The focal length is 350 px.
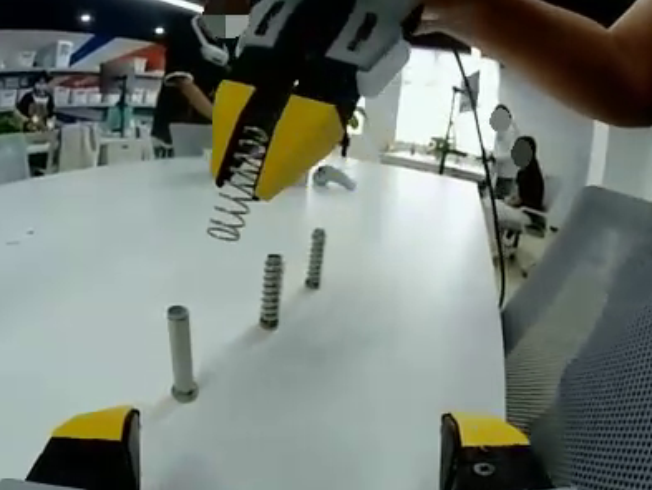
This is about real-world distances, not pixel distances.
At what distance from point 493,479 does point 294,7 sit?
20.1 centimetres

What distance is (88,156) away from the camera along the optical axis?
7.205 feet

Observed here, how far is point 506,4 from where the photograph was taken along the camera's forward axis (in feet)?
0.630

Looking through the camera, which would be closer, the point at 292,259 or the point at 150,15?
the point at 292,259

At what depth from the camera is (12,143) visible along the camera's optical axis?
857mm

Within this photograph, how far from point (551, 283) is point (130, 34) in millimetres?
5235

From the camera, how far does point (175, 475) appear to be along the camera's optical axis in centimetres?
12.9

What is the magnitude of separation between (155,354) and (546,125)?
5.097 m

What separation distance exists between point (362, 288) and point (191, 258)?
0.639ft

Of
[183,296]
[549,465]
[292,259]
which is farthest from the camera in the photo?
[292,259]

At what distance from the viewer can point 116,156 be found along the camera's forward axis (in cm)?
253.5

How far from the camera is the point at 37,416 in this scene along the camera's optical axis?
0.428 ft

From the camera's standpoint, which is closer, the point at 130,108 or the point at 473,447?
the point at 473,447

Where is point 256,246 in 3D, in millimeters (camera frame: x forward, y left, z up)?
(444, 89, -2)

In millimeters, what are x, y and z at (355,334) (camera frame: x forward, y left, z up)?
(278, -25, -73)

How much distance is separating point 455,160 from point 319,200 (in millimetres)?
3526

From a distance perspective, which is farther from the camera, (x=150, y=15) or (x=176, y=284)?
(x=150, y=15)

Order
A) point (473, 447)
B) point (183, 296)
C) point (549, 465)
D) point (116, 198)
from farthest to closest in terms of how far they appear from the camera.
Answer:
point (116, 198) > point (183, 296) > point (549, 465) > point (473, 447)

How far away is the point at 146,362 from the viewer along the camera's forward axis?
0.667 ft

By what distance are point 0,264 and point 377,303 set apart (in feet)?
1.413

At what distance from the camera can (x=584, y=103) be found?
235 mm

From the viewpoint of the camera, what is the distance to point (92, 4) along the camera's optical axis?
2.984m

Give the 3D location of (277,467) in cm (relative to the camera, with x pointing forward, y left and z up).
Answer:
(14.8, 2.2, -11.0)
